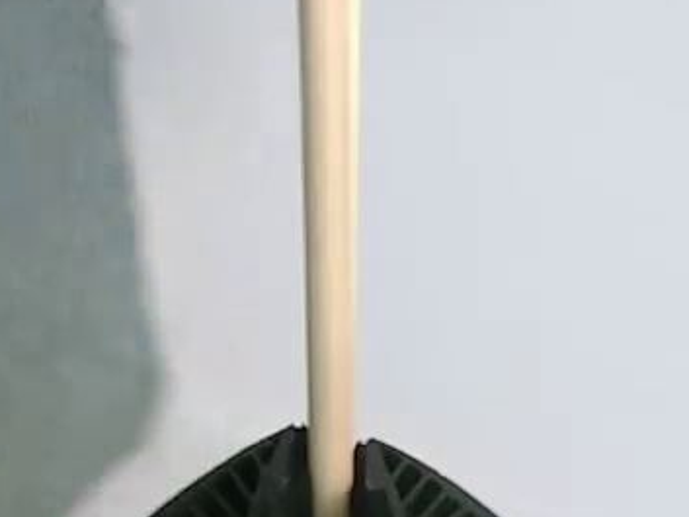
depth reading for the spot at x=459, y=414: 17.3 inches
depth of the spot at x=602, y=422: 16.8 inches
camera range to the spot at x=483, y=151: 16.6 inches
the spot at x=520, y=299 distance from viewpoint: 16.8 inches
